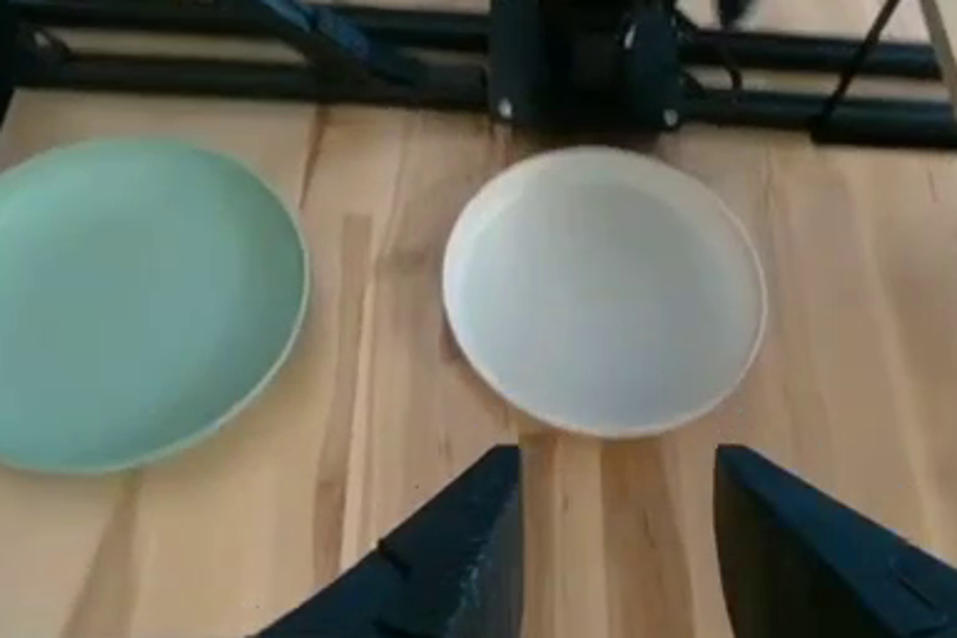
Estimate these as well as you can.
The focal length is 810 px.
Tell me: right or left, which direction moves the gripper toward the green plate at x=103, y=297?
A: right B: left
B

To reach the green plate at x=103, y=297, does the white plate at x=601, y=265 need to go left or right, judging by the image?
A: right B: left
B

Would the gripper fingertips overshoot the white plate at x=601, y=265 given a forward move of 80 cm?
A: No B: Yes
B

